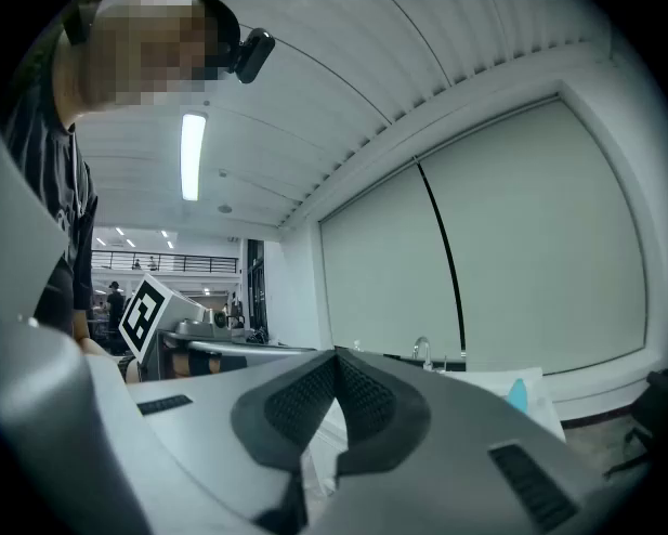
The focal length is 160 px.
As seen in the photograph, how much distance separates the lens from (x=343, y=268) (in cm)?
236.1

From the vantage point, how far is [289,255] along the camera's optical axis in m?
3.25

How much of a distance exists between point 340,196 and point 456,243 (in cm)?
159.6

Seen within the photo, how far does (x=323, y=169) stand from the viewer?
2055 millimetres

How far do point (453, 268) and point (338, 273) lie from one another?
5.038 ft

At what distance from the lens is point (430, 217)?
1457mm

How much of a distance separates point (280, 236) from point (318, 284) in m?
1.65

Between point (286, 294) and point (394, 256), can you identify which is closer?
point (394, 256)

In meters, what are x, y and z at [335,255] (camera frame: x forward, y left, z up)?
(2.504, -0.017, 0.192)

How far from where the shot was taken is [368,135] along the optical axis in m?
1.56

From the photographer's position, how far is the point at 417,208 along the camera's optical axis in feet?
5.12

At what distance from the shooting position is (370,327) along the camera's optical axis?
1.97m

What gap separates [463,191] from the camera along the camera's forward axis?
118.6 centimetres

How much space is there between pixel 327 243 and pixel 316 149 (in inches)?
54.37

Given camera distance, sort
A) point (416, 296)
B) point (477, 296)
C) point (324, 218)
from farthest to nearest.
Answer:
point (324, 218), point (416, 296), point (477, 296)

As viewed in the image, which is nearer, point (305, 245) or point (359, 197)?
point (359, 197)

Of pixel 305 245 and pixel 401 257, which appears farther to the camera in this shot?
pixel 305 245

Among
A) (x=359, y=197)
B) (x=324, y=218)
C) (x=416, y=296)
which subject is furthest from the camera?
(x=324, y=218)

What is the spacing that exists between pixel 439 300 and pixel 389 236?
0.88 metres

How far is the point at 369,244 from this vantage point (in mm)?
2033

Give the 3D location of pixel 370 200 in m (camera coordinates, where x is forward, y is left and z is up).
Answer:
(2.024, -0.480, 0.871)

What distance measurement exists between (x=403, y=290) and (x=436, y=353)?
2.420 feet

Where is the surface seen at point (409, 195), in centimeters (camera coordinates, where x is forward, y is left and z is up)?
(161.9, -82.9, 79.2)
